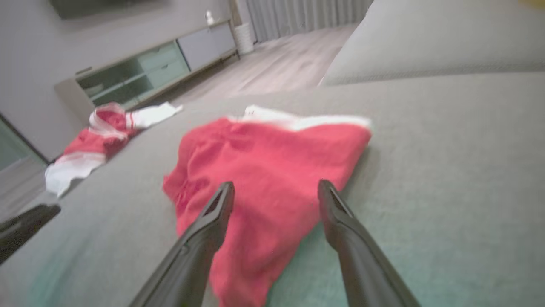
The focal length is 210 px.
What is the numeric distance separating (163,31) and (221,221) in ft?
9.390

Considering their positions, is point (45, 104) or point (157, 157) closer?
point (157, 157)

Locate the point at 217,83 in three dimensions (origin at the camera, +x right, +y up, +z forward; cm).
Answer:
(-58.5, 91.9, 220.3)

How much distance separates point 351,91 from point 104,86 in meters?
2.075

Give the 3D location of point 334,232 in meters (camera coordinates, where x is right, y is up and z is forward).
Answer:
(0.024, -0.024, 0.082)

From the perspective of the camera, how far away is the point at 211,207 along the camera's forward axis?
9.0cm

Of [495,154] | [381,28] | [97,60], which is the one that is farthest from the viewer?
[97,60]

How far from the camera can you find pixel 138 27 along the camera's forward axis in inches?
78.83

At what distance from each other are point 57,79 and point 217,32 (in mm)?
1665

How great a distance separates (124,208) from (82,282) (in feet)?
0.268

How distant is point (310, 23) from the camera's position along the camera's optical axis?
3155mm

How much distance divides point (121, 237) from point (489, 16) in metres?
0.859

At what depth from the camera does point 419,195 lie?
0.475 feet

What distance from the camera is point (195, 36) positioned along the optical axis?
7.208ft

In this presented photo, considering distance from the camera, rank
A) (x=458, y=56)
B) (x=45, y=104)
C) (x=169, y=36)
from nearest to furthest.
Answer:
(x=458, y=56), (x=45, y=104), (x=169, y=36)

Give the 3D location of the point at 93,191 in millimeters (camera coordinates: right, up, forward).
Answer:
(-261, -30, 300)

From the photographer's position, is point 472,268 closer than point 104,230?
Yes

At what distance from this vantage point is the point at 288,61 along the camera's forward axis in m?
2.112

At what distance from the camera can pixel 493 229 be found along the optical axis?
0.381ft

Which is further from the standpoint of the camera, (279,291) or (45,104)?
(45,104)

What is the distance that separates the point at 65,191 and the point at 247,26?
336.5 cm

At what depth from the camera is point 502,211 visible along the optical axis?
0.398ft

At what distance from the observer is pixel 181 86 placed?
2.424m
